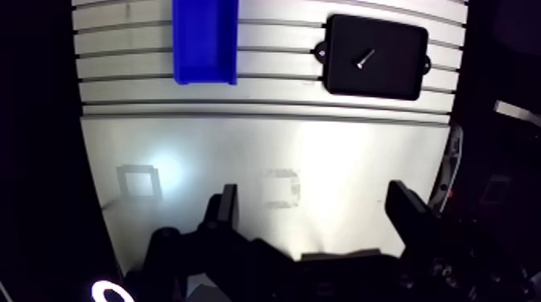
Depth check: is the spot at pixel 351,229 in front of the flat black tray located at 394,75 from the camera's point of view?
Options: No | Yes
No
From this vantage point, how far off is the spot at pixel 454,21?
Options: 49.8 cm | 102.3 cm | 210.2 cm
49.8 cm
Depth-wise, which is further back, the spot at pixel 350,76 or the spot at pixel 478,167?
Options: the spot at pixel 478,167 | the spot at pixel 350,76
the spot at pixel 478,167
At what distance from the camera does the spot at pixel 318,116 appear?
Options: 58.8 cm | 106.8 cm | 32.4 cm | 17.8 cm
58.8 cm
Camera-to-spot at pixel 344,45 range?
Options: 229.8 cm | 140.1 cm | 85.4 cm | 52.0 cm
52.0 cm
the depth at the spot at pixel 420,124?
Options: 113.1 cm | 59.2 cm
59.2 cm
